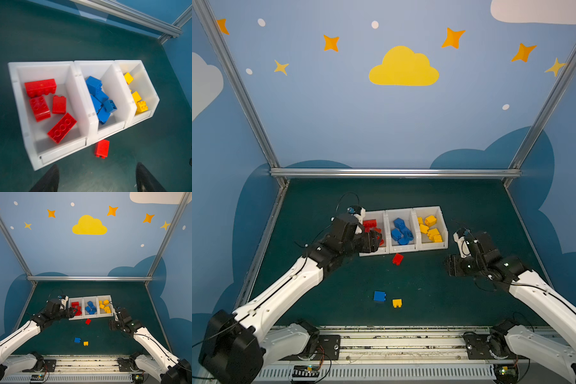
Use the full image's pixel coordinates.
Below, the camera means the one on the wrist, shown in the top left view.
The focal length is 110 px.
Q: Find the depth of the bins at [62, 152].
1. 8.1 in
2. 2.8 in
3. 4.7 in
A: 1
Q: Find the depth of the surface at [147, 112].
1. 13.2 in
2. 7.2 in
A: 1
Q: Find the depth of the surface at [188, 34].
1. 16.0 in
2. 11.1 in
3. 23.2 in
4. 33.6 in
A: 3
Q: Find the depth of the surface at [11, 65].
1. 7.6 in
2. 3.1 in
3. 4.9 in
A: 1
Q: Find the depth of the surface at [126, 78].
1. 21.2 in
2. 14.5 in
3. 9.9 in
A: 2
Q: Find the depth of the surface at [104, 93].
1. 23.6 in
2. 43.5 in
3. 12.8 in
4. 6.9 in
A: 3
